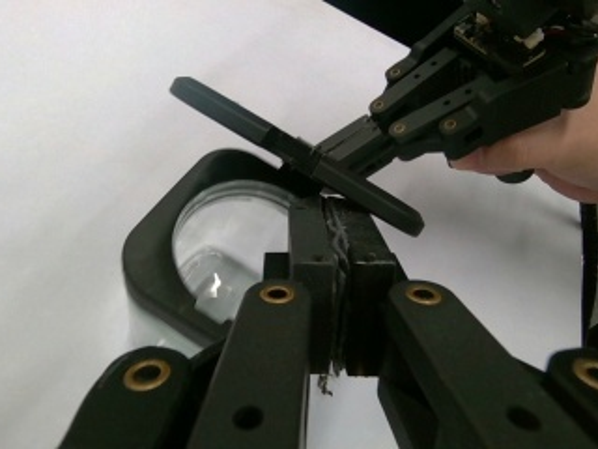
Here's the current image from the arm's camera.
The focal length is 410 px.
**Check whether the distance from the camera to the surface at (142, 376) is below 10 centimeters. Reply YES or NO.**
YES

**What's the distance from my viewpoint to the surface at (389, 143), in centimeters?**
19.4 centimeters

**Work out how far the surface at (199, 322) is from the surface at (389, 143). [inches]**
4.9 inches

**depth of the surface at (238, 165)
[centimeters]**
15.9 centimeters

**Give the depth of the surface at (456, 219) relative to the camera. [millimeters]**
302 millimeters

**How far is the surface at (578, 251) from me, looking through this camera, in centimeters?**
32.5 centimeters

